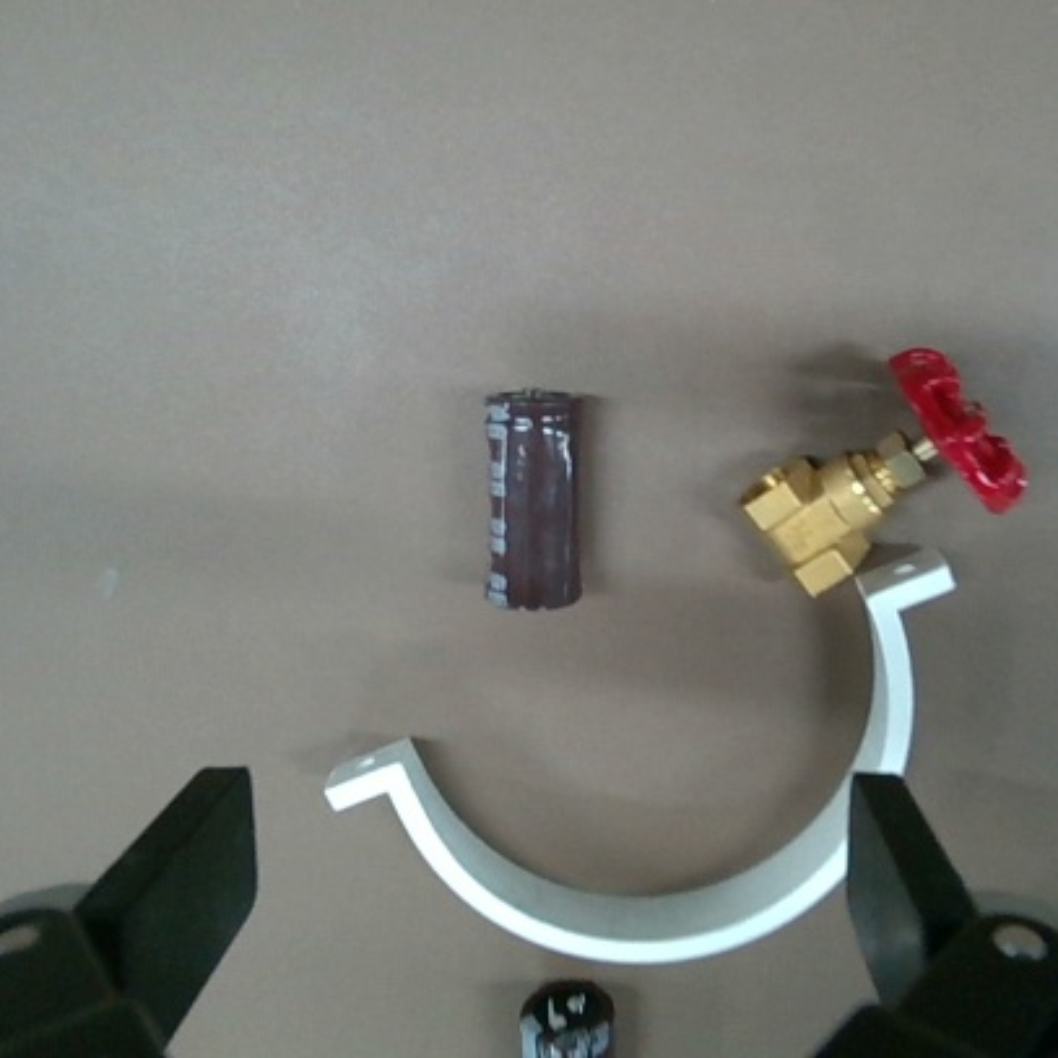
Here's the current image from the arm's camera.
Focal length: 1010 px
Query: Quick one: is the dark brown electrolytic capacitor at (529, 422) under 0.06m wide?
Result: yep
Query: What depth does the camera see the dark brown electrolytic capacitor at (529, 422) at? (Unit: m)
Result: 0.285
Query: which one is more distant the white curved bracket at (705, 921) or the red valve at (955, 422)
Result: white curved bracket
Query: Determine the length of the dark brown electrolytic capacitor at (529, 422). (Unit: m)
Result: 0.063
